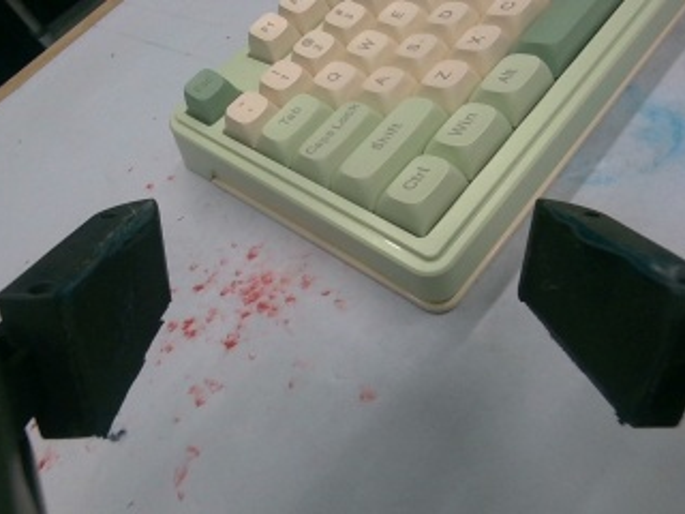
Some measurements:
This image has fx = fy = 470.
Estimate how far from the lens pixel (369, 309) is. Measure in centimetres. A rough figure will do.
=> 15 cm
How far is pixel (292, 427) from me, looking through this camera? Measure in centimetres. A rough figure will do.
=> 13 cm
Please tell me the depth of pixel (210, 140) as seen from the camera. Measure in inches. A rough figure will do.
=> 7 in
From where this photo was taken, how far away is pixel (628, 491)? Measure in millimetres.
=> 104 mm
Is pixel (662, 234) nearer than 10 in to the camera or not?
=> yep
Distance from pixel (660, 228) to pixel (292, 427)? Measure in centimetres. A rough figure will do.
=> 12 cm
